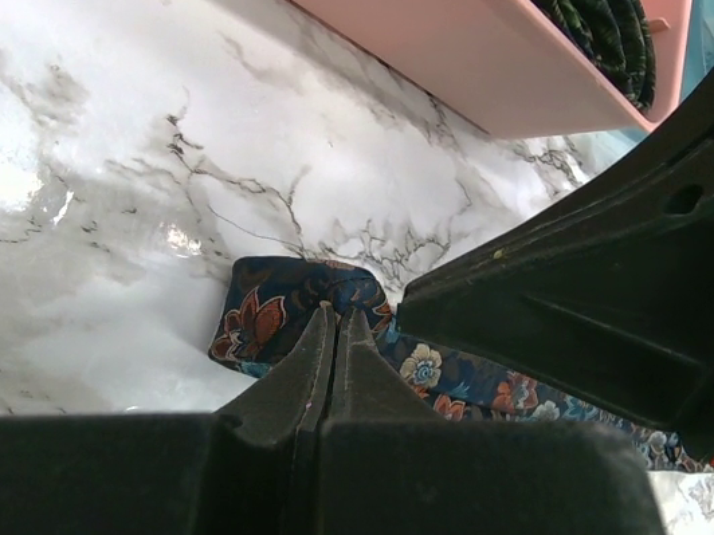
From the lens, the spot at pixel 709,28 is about 0.48 metres away.
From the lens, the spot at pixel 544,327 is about 0.14 metres away.
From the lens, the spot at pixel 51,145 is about 0.16 metres away.
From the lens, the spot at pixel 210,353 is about 0.18 metres away.
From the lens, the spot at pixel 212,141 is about 0.19 metres away.
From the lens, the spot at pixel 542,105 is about 0.23 metres away.
